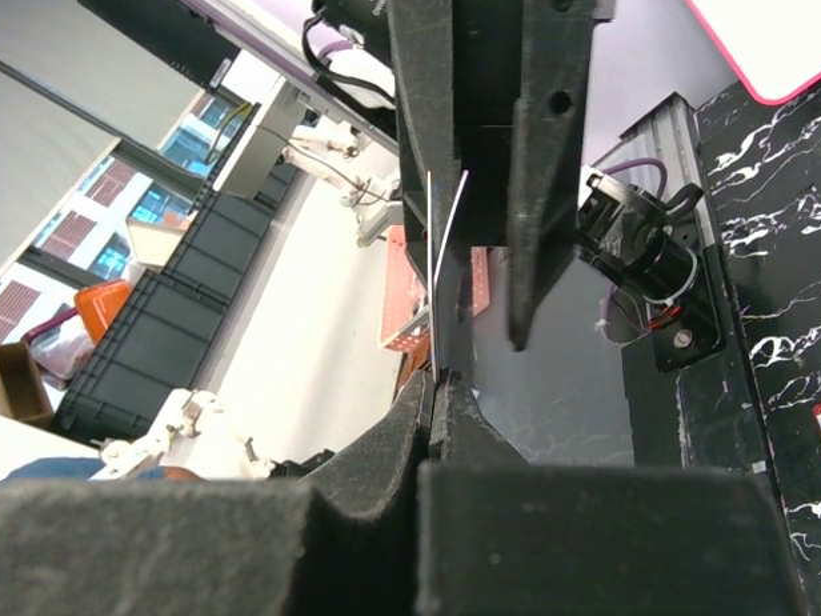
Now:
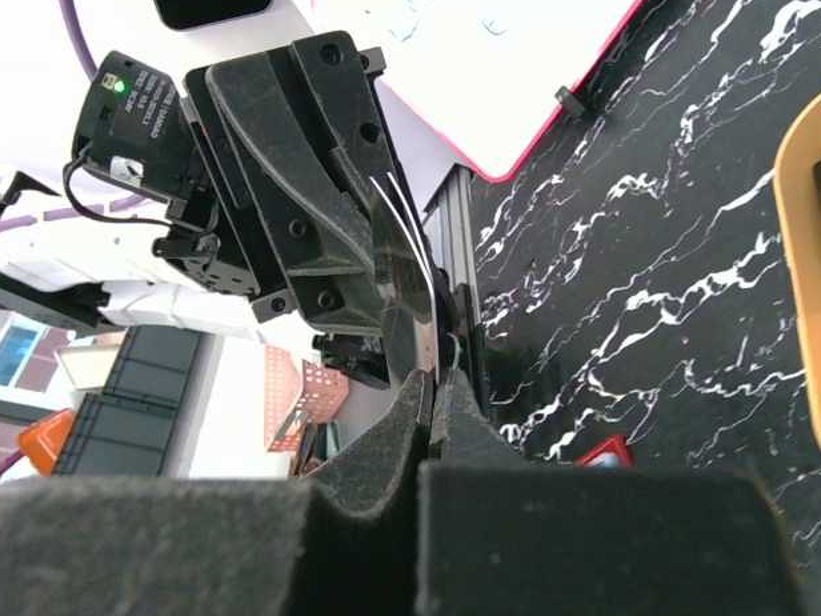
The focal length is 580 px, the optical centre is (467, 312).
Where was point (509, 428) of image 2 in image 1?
[775, 341]
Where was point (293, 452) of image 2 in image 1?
[409, 355]
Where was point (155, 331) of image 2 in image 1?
[220, 224]
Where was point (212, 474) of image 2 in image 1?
[250, 376]
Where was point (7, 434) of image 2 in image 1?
[62, 291]
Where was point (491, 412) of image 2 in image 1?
[737, 327]
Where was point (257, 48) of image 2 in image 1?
out of view
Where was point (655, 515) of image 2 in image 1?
on the gripper
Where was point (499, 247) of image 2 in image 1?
[750, 172]
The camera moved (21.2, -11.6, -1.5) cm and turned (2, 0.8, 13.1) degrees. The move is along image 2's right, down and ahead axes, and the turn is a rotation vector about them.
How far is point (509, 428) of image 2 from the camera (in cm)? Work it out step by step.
Match in image 1: (775, 341)
Lens distortion: small
Corrected for the turn = (775, 341) rotated by (-2, -0.8, -13.1) degrees = (766, 292)
Disparity in x = 766 - 509 = 257 px
Pixels from centre = 766 - 467 = 299 px
Depth = (focal length * move right - pixels from centre * move ahead) / disparity = (580 * 21.2 - 299 * (-1.5)) / 257 = (12296 - (-448.5)) / 257 = 12744.5 / 257 = 49.6 cm
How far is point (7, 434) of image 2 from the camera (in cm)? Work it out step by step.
Match in image 1: (62, 291)
Lens distortion: small
Corrected for the turn = (62, 291) rotated by (-2, -0.8, -13.1) degrees = (57, 405)
Disparity in x = 57 - 7 = 50 px
Pixels from centre = 57 - 467 = -410 px
Depth = (focal length * move right - pixels from centre * move ahead) / disparity = (580 * 21.2 - (-410) * (-1.5)) / 50 = (12296 - 615) / 50 = 11681 / 50 = 233.6 cm
